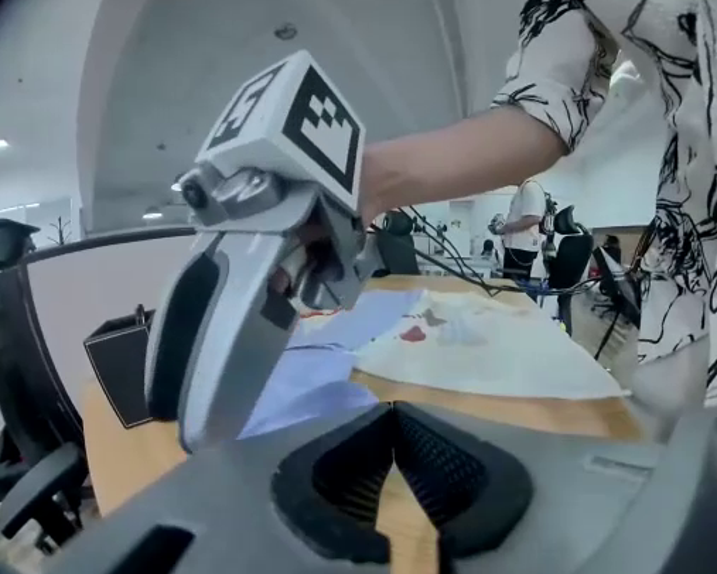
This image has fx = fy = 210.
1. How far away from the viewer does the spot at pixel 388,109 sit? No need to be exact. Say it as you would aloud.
One hundred thirty-three inches
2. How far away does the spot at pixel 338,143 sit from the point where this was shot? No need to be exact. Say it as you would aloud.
Five inches
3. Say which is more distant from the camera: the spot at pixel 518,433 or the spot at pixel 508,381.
The spot at pixel 508,381
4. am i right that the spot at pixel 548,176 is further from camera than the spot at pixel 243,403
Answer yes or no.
Yes
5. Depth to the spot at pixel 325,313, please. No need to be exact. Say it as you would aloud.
Twenty-one inches
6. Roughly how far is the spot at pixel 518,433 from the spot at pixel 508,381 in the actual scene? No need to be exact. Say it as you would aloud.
Ten inches
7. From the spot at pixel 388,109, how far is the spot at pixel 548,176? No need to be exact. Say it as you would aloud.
One hundred fifty-six inches
